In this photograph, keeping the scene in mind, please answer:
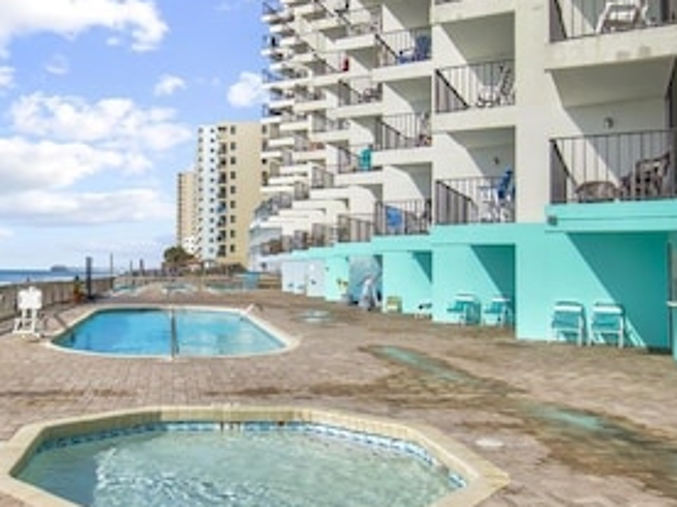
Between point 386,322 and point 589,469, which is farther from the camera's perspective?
point 386,322

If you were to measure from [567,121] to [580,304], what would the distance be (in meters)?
4.06

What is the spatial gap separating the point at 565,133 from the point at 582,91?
3.10 ft

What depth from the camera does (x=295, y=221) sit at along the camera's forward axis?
157ft

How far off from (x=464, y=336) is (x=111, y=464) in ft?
38.7

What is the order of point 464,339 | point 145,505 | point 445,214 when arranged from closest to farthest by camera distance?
point 145,505
point 464,339
point 445,214

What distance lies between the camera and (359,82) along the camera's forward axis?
38.2 metres

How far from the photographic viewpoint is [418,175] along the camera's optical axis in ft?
91.4

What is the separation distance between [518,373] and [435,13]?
12.0 meters

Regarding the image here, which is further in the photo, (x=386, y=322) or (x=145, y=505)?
(x=386, y=322)

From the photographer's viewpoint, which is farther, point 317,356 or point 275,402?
point 317,356

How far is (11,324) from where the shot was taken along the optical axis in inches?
737

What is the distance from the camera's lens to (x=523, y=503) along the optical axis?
5.81 meters

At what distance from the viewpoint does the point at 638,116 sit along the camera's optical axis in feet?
57.5

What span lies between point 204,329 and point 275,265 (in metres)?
38.0

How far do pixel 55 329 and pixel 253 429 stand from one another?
1106 cm

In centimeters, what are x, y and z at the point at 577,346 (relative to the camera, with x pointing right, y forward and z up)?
(466, 1607, -187)

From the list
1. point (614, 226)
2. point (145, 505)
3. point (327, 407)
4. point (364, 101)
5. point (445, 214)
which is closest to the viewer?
point (145, 505)

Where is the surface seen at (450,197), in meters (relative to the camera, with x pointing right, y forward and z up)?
(2.99, 21.65, 1.62)

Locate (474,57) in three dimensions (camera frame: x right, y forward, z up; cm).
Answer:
(380, 2238, 578)

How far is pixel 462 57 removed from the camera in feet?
72.9

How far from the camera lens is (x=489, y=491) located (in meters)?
6.00

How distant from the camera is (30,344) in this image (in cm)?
1451
